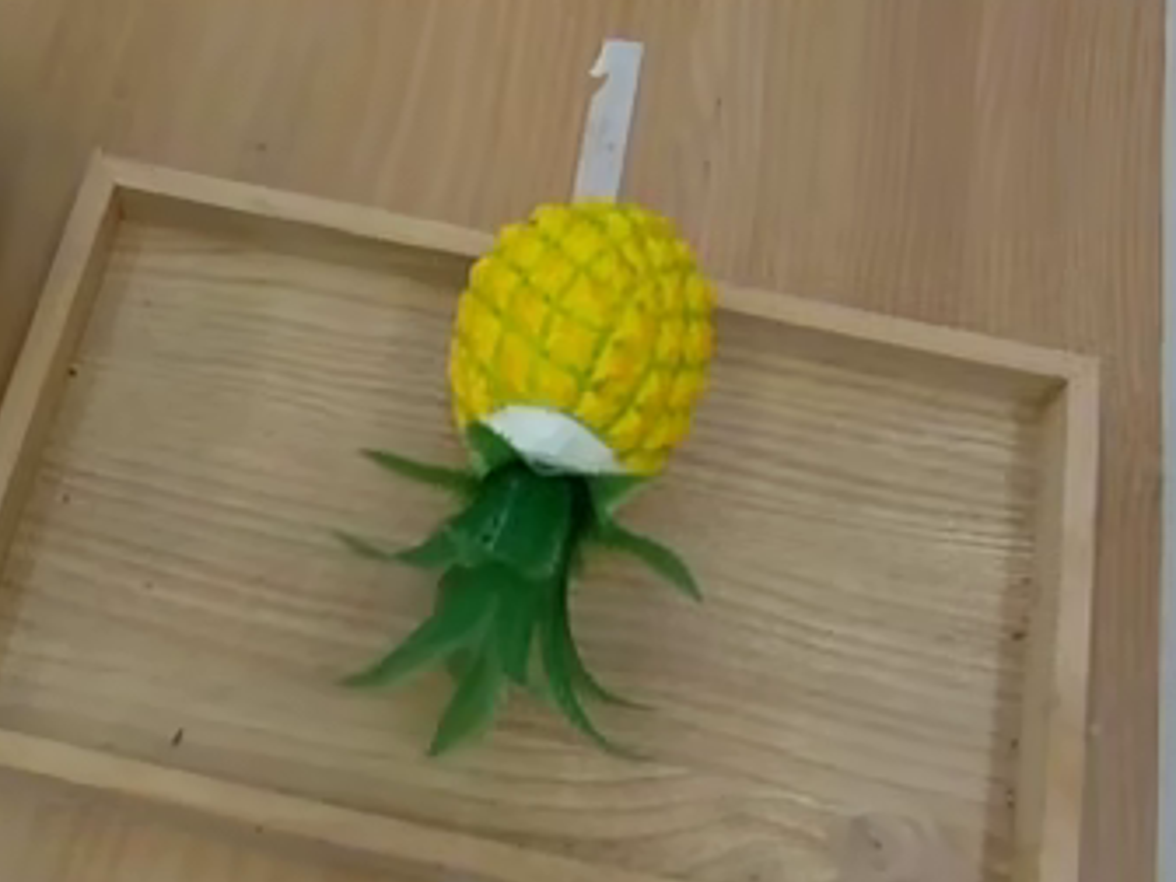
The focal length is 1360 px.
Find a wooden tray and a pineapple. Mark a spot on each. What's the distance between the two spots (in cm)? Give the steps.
Wooden tray: pixel (852, 789), depth: about 31.5 cm
Pineapple: pixel (586, 309), depth: about 28.8 cm
Offset across the image: about 12.4 cm
Depth offset = 31.5 - 28.8 = 2.7 cm
Distance = sqrt(offset across the image^2 + depth offset^2) = sqrt(12.4^2 + 2.7^2) = 12.7 cm
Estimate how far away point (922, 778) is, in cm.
31.6
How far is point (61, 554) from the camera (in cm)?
33.0
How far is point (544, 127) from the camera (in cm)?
38.5
